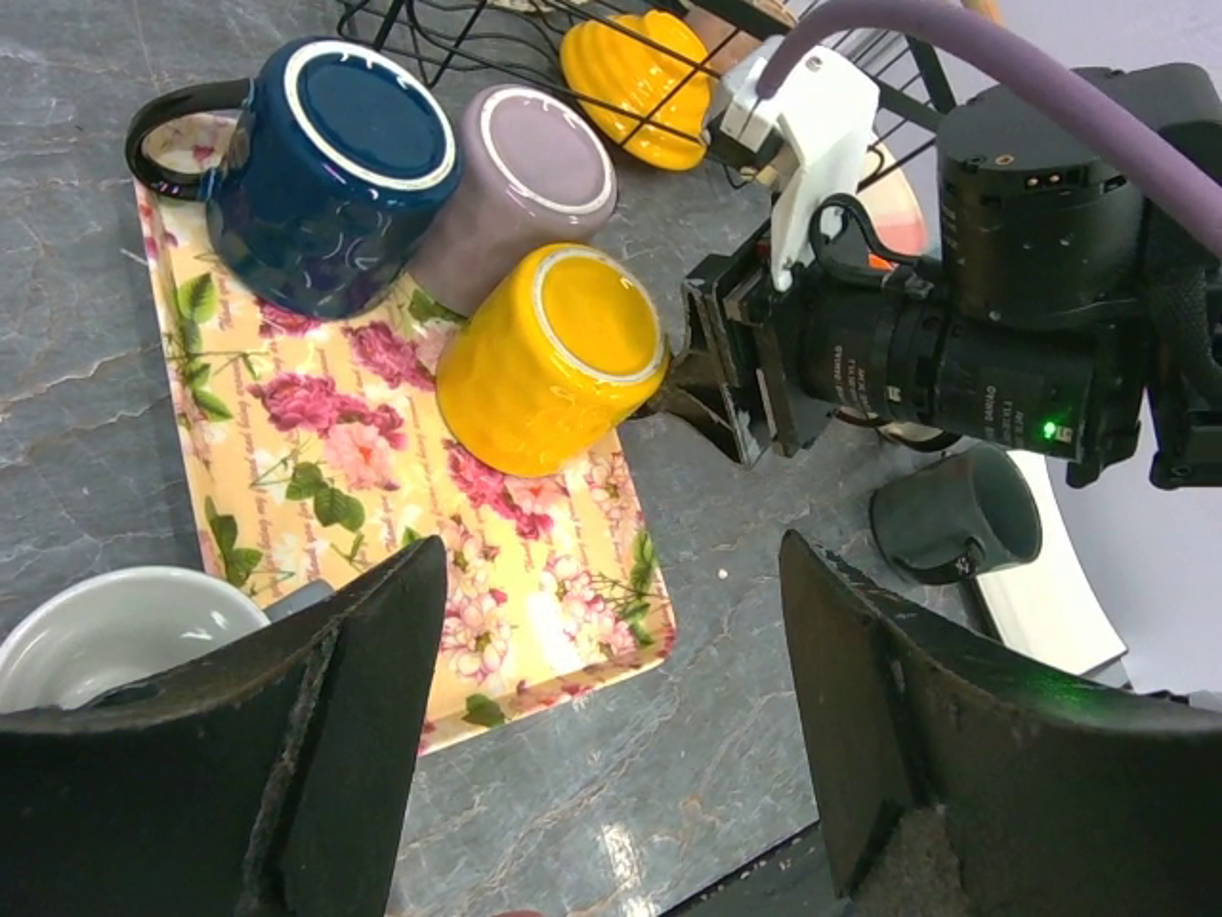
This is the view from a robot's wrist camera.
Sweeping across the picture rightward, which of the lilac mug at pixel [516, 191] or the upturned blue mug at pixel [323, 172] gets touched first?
the upturned blue mug
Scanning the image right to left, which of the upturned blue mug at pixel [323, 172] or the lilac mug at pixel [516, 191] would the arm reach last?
the upturned blue mug
